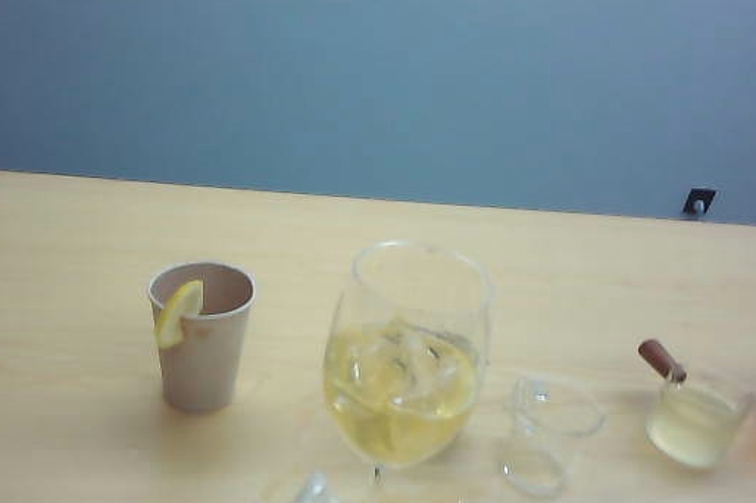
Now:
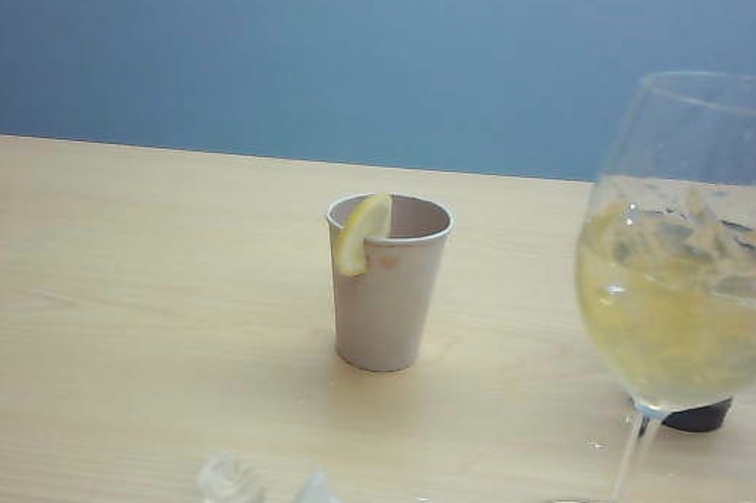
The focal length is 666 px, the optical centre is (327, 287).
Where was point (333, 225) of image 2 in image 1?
[154, 303]
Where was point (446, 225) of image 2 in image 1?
[250, 296]
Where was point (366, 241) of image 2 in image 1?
[183, 318]
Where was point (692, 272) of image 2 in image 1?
[389, 387]
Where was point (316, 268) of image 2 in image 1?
[144, 310]
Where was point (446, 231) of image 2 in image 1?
[250, 302]
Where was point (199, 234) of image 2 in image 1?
[27, 278]
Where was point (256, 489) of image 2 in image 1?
out of view
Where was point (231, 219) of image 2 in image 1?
[59, 259]
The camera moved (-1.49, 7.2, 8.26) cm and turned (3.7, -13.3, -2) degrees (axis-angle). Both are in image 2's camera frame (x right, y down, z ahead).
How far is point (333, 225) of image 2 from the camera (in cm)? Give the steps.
Match in image 1: (154, 303)
Lens distortion: small
Without the rotation = (154, 303) rotated by (-3.7, 13.3, 2) degrees = (311, 342)
Parallax in y = 342 - 225 = 117 px
Pixels from centre = 342 - 287 = 55 px
Depth = (focal length × move down - pixels from centre × move ahead) / parallax = (666 × 7.2 - 55 × 8.26) / 117 = (4795.2 - 454.3) / 117 = 4340.9 / 117 = 37.1 cm
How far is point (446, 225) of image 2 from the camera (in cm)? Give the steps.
Match in image 1: (250, 296)
Lens distortion: small
Without the rotation = (250, 296) rotated by (-3.7, 13.3, 2) degrees = (404, 339)
Parallax in y = 339 - 225 = 114 px
Pixels from centre = 339 - 287 = 52 px
Depth = (focal length × move down - pixels from centre × move ahead) / parallax = (666 × 7.2 - 52 × 8.26) / 114 = (4795.2 - 429.52) / 114 = 4365.68 / 114 = 38.3 cm
